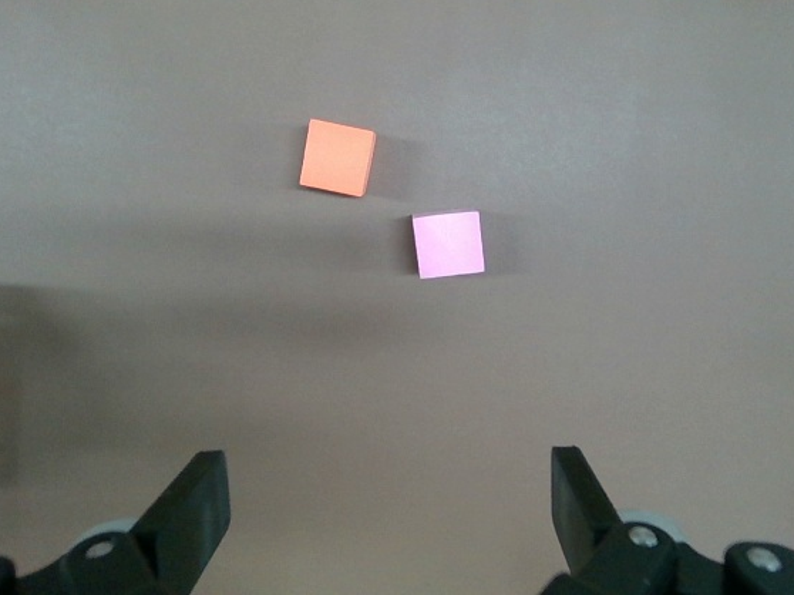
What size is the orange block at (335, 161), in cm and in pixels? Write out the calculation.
Physical size ≈ 6.1 cm
Edge pixels: (330, 191), (343, 125)
Size in pixels = √((343 − 330)² + (191 − 125)²) = 67 px
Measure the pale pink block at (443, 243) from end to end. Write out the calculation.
Physical size ≈ 6.2 cm
Edge pixels: (416, 247), (481, 240)
Size in pixels = √((481 − 416)² + (247 − 240)²) = 65 px
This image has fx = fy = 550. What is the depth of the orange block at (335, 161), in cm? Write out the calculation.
Depth = focal length × physical size ÷ size in pixels = 550 × 6.1 ÷ 67 = 50.1 cm
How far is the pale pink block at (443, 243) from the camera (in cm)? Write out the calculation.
Depth = focal length × physical size ÷ size in pixels = 550 × 6.2 ÷ 65 = 52.5 cm
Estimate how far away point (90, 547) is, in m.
0.102
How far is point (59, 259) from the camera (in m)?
0.578
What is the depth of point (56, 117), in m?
0.558
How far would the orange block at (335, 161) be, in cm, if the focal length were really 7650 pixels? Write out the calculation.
Depth = focal length × physical size ÷ size in pixels = 7650 × 6.1 ÷ 67 = 696.5 cm
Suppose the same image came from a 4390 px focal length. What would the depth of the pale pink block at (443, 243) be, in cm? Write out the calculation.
Depth = focal length × physical size ÷ size in pixels = 4390 × 6.2 ÷ 65 = 418.7 cm
